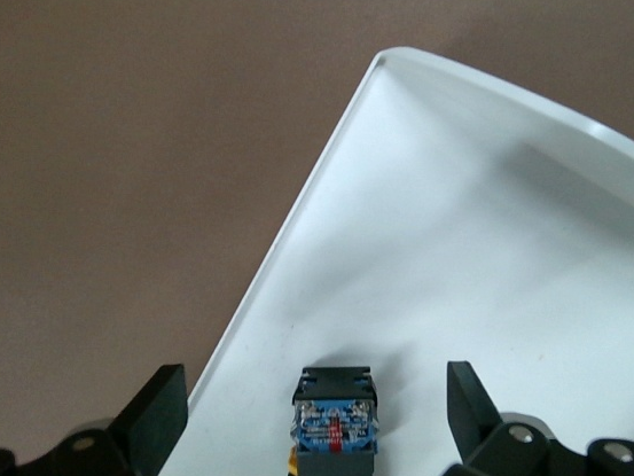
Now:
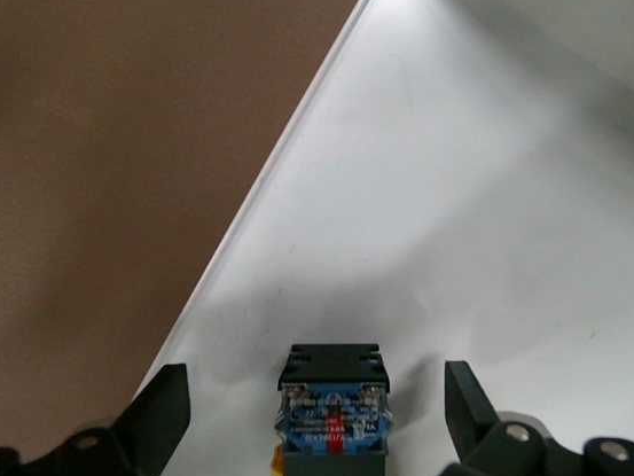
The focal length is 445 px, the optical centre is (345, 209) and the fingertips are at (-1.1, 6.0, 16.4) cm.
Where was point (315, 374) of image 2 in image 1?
[320, 393]
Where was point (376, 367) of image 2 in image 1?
[366, 387]
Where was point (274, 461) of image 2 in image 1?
[291, 459]
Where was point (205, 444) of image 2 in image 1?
[236, 447]
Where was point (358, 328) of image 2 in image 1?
[353, 355]
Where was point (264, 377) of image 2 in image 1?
[281, 395]
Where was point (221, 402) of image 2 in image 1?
[247, 415]
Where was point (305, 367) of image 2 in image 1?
[312, 387]
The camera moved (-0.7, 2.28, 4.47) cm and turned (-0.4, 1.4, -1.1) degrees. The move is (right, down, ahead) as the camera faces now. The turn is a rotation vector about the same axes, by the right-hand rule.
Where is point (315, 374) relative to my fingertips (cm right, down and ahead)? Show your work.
Same point in image 1: (320, 393)
Lens distortion: small
With the camera's turn undone = (320, 393) rotated by (0.4, -1.4, 1.1) degrees = (306, 389)
Parallax in y = 389 - 374 = 15 px
Pixels from centre = 389 - 209 = 180 px
Depth = (focal length * move down - pixels from centre * move ahead) / parallax = (445 * 2.28 - 180 * 4.47) / 15 = (1014.6 - 804.6) / 15 = 210 / 15 = 14.0 cm
Right of the camera = (x - centre x) * depth / focal length = (315 - 345) * 14.0 / 445 = -0.9 cm
Down from the camera = (y - centre y) * depth / focal length = (374 - 209) * 14.0 / 445 = 5.2 cm
Offset = (right, down, depth) - fingertips = (-0.9, 5.2, 14.0) - (-1.1, 6.0, 16.4) = (0.2, -0.8, -2.4) cm
Between the fingers? maybe
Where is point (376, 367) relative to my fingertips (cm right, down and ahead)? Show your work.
Same point in image 1: (366, 387)
Lens distortion: small
With the camera's turn undone = (366, 387) rotated by (0.4, -1.4, 1.1) degrees = (352, 384)
Parallax in x = 352 - 376 = -24 px
Pixels from centre = 352 - 345 = 7 px
Depth = (focal length * move right - pixels from centre * move ahead) / parallax = (445 * (-0.7) - 7 * 4.47) / (-24) = (-311.5 - 31.29) / (-24) = -342.79 / (-24) = 14.3 cm
Right of the camera = (x - centre x) * depth / focal length = (376 - 345) * 14.3 / 445 = 1.0 cm
Down from the camera = (y - centre y) * depth / focal length = (367 - 209) * 14.3 / 445 = 5.1 cm
Offset = (right, down, depth) - fingertips = (1.0, 5.1, 14.3) - (-1.1, 6.0, 16.4) = (2.1, -0.9, -2.1) cm
Between the fingers? maybe
